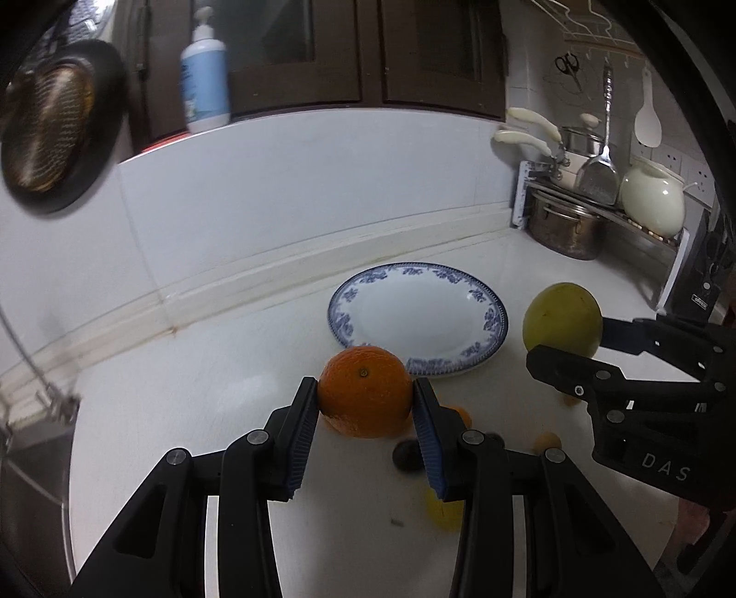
### Estimate the distance that separates pixel x=371, y=155 and pixel x=442, y=156. Report lengths in m. Return JSON.
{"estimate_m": 0.140}

### Work out which of pixel x=144, y=185 and pixel x=265, y=442 is closer to the camera. Return JSON.
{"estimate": "pixel x=265, y=442"}

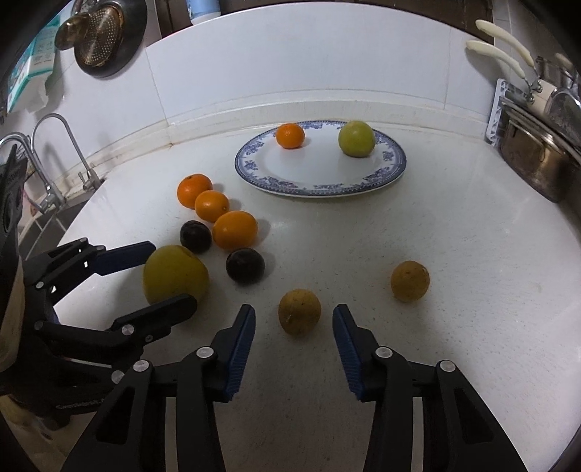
### Estimate the distance that separates pixel x=390, y=99 and pixel x=151, y=270. Report lengths in m. Return JSON.
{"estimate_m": 0.445}

### Work out which of pixel x=344, y=264 and pixel x=204, y=182 is closer to the camera. Return JSON.
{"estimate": "pixel x=344, y=264"}

